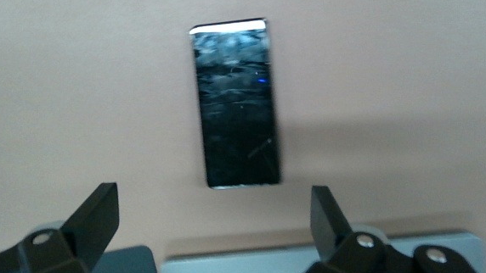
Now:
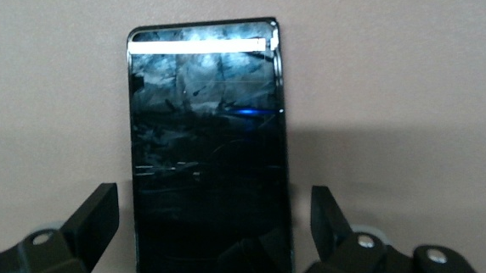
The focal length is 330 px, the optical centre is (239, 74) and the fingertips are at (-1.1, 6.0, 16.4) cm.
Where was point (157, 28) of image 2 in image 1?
[203, 26]
